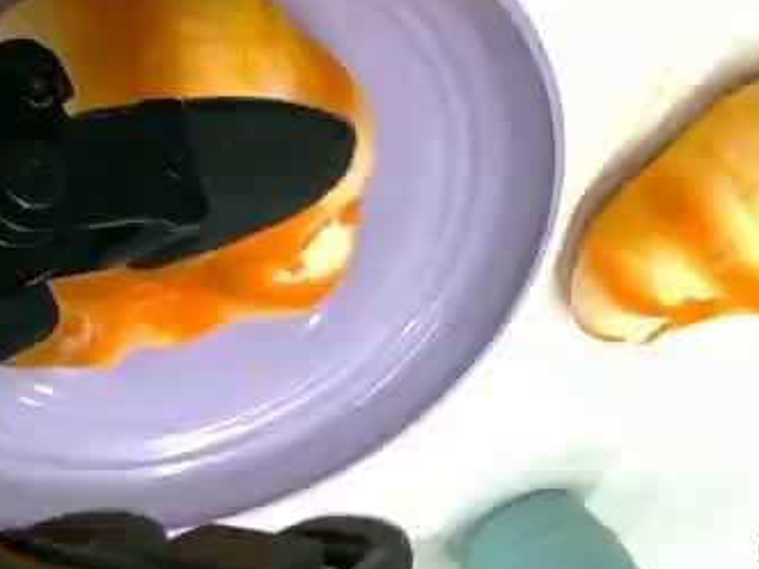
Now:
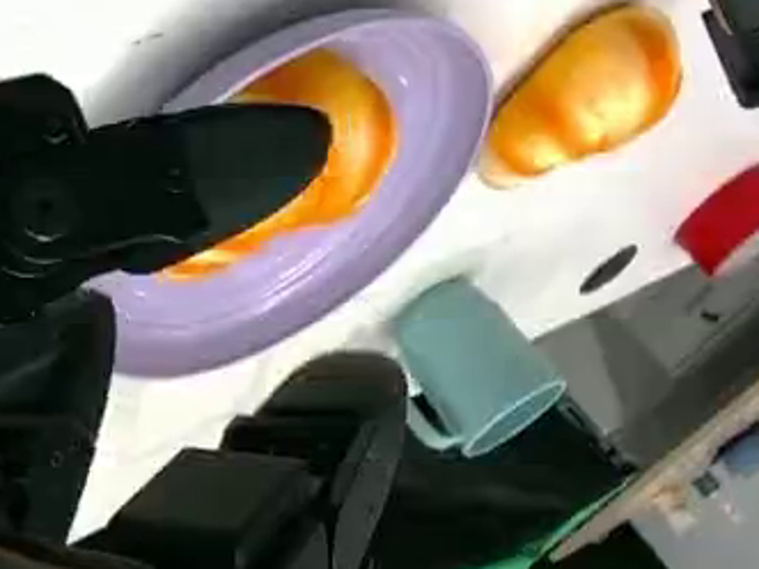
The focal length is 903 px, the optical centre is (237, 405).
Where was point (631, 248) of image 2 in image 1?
out of view
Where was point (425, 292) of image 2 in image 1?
[508, 502]
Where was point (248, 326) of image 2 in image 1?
[182, 488]
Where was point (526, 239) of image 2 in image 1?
[669, 453]
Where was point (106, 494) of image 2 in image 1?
out of view
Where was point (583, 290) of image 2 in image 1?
out of view
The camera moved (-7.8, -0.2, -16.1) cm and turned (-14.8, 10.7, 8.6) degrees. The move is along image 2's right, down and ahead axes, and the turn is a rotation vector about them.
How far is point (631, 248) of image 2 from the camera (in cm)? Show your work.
Match in image 1: out of view, so can't triangulate
Depth: about 73.0 cm
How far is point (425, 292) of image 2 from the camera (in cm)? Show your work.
Match in image 1: (508, 502)
Lens distortion: small
Corrected for the turn = (508, 502) rotated by (14.8, -10.7, -8.6) degrees = (327, 240)
Shift in x = 327 - 425 = -98 px
Pixels from centre = 327 - 237 = 90 px
Depth = (focal length * move right - pixels from centre * move ahead) / shift = (903 * (-7.8) - 90 * (-16.1)) / (-98) = (-7043.4 - (-1449)) / (-98) = -5594.4 / (-98) = 57.1 cm
